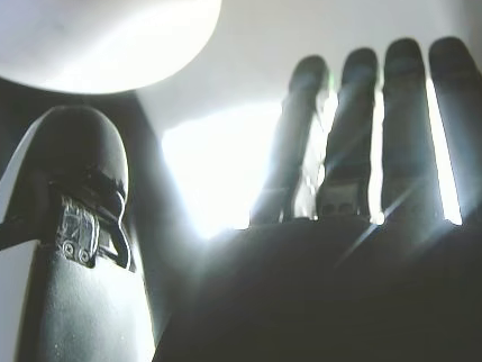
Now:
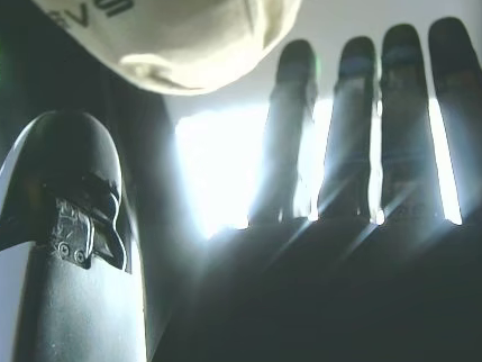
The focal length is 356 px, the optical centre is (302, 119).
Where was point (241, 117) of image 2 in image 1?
[225, 123]
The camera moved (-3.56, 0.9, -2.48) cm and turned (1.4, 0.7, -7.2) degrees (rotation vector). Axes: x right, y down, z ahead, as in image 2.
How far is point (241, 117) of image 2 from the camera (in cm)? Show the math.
Match in image 1: (225, 123)
Lens distortion: small
Without the rotation = (225, 123) rotated by (-1.4, -0.7, 7.2) degrees = (220, 122)
Parallax in x = 220 - 241 = -21 px
Pixels from centre = 220 - 302 = -82 px
Depth = (focal length * move right - pixels from centre * move ahead) / parallax = (356 * (-3.56) - (-82) * (-2.48)) / (-21) = (-1267.36 - 203.36) / (-21) = -1470.72 / (-21) = 70.0 cm
